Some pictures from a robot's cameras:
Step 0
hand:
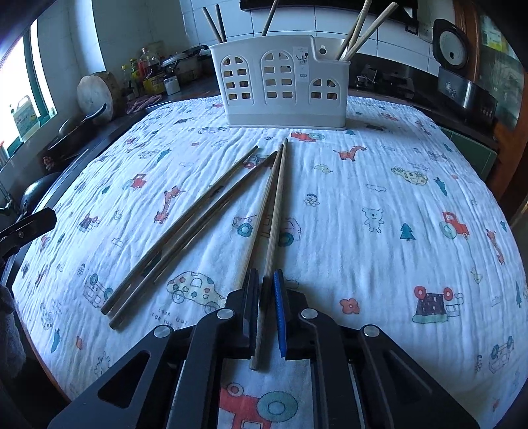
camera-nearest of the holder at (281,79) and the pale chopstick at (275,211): The pale chopstick
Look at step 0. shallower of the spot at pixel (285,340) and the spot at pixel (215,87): The spot at pixel (285,340)
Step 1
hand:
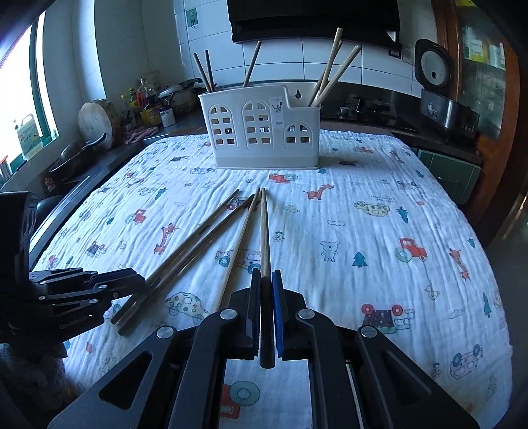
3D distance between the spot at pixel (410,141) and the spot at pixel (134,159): 93.2 centimetres
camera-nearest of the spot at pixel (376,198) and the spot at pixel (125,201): The spot at pixel (376,198)
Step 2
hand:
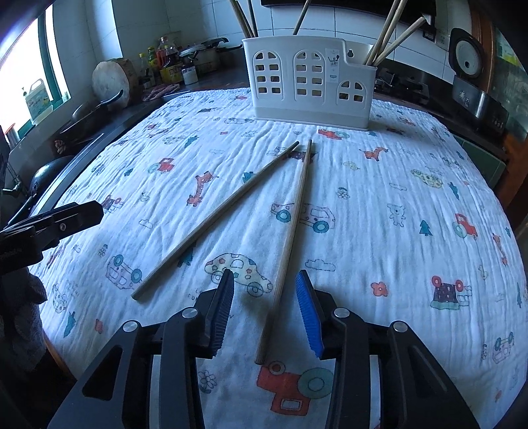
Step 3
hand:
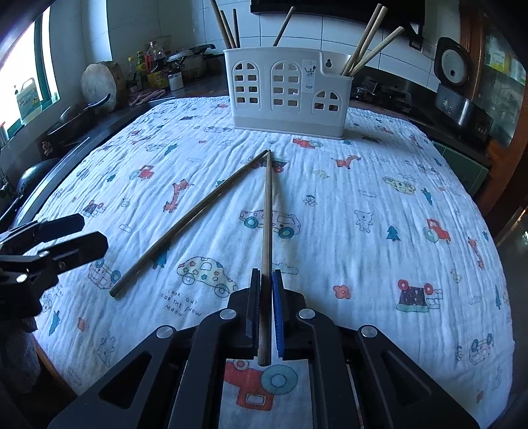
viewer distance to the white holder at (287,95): 25.5 centimetres
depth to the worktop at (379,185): 21.4 centimetres
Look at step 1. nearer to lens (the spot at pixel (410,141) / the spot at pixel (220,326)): The spot at pixel (220,326)
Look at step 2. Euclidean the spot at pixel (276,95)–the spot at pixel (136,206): 25.0 centimetres
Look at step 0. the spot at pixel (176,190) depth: 20.7 centimetres
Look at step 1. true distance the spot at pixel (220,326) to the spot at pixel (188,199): 25.9 centimetres
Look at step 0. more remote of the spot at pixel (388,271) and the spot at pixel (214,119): The spot at pixel (214,119)
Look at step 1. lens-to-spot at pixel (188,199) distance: 29.5 centimetres
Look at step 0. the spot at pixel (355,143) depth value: 23.6 centimetres
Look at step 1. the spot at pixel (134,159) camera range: 50.9 centimetres
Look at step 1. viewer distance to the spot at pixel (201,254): 21.2 centimetres
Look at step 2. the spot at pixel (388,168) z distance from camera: 20.1 centimetres
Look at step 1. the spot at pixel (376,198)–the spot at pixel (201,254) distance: 24.2 centimetres
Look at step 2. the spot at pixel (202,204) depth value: 18.9 centimetres
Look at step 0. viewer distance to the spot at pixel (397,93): 53.8 centimetres
